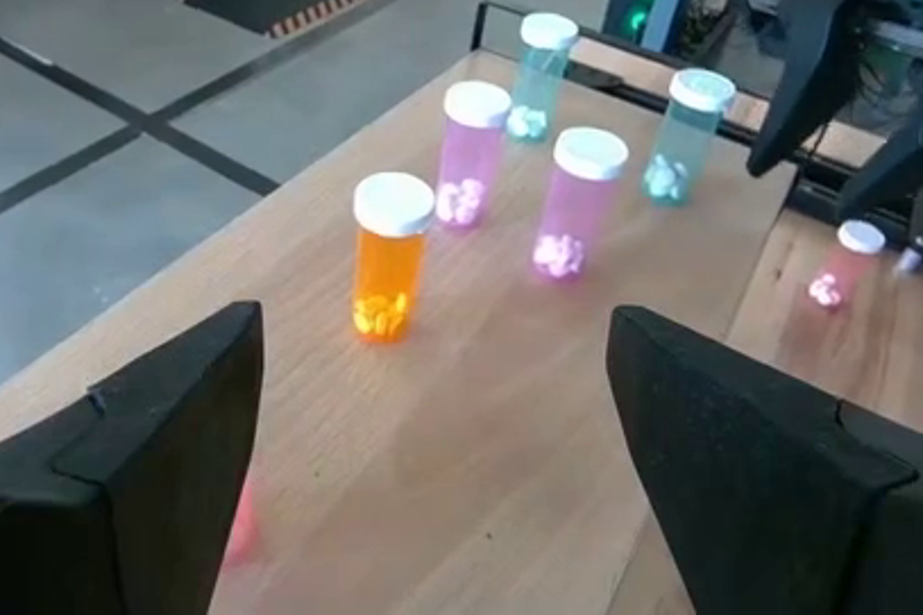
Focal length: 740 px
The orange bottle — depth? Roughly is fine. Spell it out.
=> Twenty-four centimetres
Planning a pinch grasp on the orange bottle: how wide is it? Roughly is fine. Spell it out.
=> Two centimetres
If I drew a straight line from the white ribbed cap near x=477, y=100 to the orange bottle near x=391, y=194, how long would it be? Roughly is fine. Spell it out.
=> Seven centimetres
